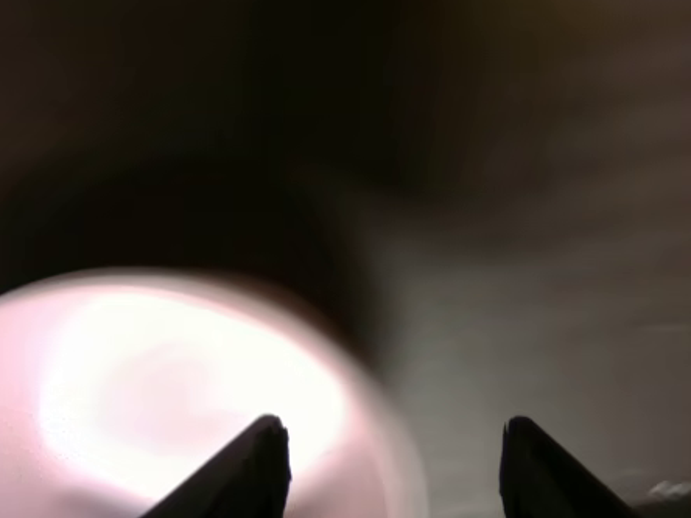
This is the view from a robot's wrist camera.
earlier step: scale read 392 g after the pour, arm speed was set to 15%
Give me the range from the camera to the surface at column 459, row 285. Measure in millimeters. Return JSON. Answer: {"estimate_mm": 150}
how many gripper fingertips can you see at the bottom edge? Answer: There are two gripper fingertips in view.
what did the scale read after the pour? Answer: 392 g
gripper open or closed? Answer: open
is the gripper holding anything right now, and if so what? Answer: nothing visible between the fingers
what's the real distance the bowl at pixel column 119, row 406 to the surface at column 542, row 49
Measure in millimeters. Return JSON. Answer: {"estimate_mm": 159}
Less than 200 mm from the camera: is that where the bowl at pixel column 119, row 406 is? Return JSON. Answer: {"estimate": true}
